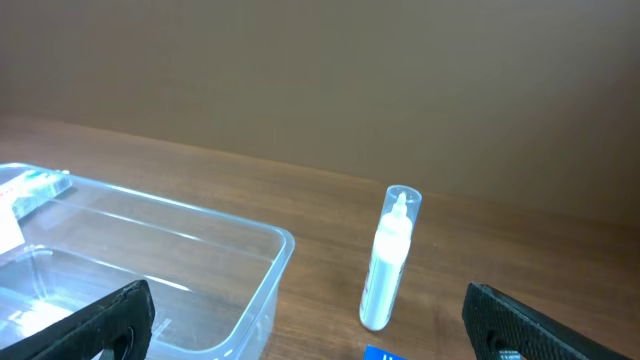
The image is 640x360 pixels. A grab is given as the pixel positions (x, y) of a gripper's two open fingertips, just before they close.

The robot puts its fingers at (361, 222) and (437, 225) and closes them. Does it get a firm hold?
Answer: Yes

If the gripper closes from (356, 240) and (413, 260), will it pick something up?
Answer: No

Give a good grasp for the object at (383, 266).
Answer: [[364, 213], [429, 236]]

